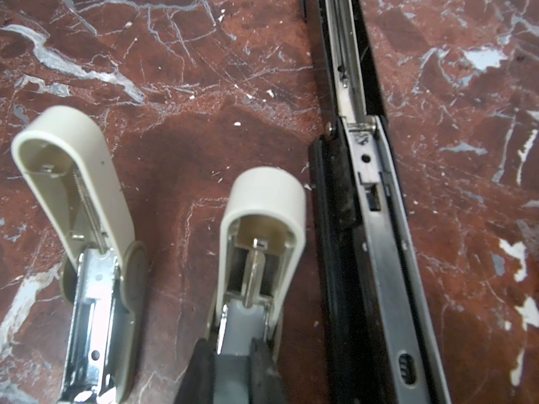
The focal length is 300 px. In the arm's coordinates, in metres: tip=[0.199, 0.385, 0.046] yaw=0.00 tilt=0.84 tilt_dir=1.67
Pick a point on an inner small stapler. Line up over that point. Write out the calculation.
Inner small stapler: pixel (59, 150)
Where the gripper would land: (223, 353)
Offset right in the picture ≈ -0.048 m
Offset up in the picture ≈ 0.055 m
Picture right, in the arm's axes = (cos(yaw), sin(yaw)) = (cos(0.00), sin(0.00)) = (1.000, 0.000)
Picture up, in the arm's axes = (-sin(yaw), cos(yaw)) = (0.000, 1.000)
Move = offset right × picture right + offset up × picture up = -0.048 × (1.000, 0.000) + 0.055 × (0.000, 1.000) = (-0.048, 0.055) m
Goal = tip + move = (0.199, 0.385) + (-0.048, 0.055) = (0.151, 0.440) m
Length of the move = √((-0.048)² + 0.055²) = 0.073 m
Lined up already (within 0.02 m)? 0.073 ≥ 0.02, so no
